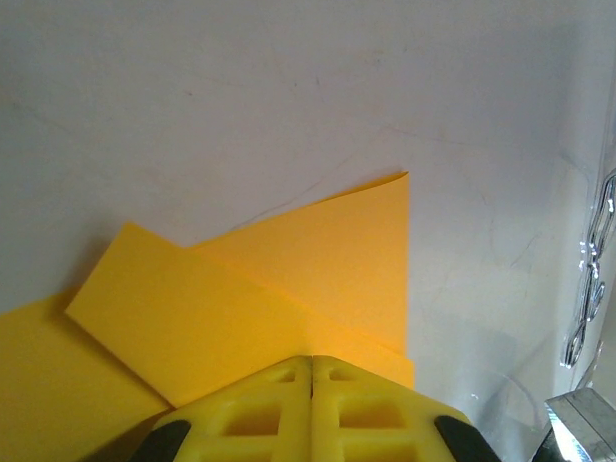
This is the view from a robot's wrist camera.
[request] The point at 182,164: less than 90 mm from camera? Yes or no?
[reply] Yes
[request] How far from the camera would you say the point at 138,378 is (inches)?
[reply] 2.5
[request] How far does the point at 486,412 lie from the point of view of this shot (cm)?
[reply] 22.2
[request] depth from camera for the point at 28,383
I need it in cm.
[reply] 5.3
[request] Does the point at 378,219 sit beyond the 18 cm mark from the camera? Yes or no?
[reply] No
